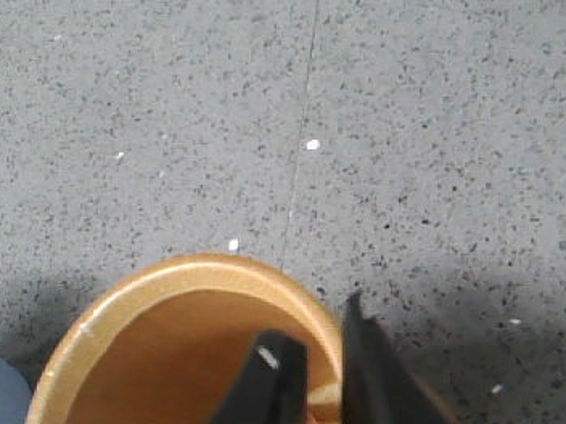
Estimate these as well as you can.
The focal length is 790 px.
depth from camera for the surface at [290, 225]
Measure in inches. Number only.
13.2
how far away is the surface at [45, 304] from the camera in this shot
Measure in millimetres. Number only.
371
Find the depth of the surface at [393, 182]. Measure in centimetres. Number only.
32.3
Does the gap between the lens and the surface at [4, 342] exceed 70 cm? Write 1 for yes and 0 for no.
0
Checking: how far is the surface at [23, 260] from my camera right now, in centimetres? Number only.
38.7
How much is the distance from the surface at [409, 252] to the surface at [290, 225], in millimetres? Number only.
54
